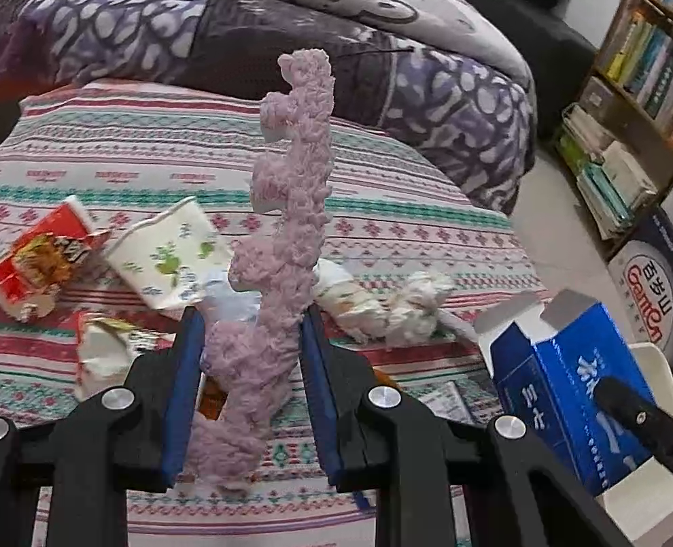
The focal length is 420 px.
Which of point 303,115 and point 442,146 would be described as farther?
point 442,146

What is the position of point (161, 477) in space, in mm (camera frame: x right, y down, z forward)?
(-29, 37, 64)

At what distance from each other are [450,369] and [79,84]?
549mm

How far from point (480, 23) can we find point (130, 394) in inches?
30.36

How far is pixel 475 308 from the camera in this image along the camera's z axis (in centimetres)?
38.5

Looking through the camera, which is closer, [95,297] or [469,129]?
[95,297]

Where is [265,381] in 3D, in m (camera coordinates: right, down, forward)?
(-0.019, 0.030, 0.112)

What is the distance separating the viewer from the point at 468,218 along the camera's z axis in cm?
45.7

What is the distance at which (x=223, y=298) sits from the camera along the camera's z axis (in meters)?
0.24

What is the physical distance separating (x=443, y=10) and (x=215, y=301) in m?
0.61

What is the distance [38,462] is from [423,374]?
298 mm

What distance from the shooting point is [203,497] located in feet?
0.73

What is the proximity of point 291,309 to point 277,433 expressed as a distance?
0.573 feet

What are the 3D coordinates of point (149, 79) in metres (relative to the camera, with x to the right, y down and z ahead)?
(-0.234, -0.247, 0.455)

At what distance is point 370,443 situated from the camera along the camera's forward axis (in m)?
0.07

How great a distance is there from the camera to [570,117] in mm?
1156

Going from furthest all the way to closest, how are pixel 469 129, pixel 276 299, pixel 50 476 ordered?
1. pixel 469 129
2. pixel 276 299
3. pixel 50 476

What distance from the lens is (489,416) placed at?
0.32 meters

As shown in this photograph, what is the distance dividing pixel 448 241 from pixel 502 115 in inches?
10.75

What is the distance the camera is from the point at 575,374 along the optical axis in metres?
0.22

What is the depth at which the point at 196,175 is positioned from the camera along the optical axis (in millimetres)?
360

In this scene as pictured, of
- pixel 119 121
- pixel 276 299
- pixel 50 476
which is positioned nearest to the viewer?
pixel 50 476

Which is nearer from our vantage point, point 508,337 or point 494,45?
point 508,337
